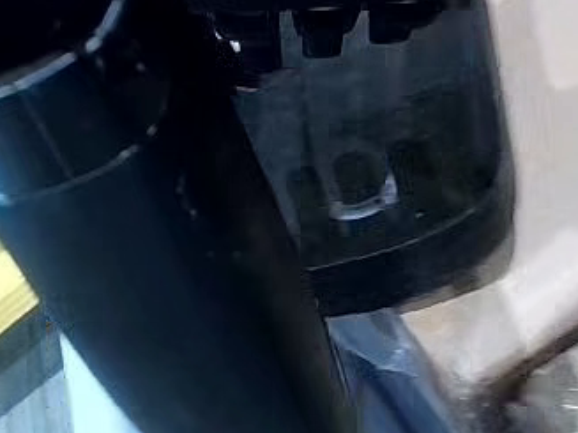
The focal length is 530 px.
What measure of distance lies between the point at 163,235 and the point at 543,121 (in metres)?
0.199

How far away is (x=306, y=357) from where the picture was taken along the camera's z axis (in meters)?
0.066

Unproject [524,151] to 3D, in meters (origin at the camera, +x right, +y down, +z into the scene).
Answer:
(0.090, -0.026, 0.208)

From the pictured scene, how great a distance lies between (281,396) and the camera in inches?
2.56

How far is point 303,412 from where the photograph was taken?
0.223ft

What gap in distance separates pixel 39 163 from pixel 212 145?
16 millimetres

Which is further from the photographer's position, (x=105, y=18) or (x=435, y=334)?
(x=435, y=334)

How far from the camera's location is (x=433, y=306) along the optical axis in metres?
0.194

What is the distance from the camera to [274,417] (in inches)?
2.60

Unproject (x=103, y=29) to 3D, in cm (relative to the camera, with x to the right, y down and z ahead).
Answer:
(-1.5, -1.5, 4.3)

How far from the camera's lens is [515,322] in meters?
0.177

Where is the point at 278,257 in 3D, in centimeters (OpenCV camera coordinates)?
(-0.1, 0.4, 6.1)

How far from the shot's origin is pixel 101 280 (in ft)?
0.169

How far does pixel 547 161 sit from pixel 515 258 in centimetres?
4.1

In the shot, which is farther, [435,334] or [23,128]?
[435,334]

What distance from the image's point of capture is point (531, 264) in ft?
0.605

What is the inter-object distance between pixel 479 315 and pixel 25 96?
0.564 ft

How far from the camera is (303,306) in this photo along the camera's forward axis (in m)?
0.066

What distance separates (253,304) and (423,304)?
0.146 m

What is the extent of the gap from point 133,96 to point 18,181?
0.012 m
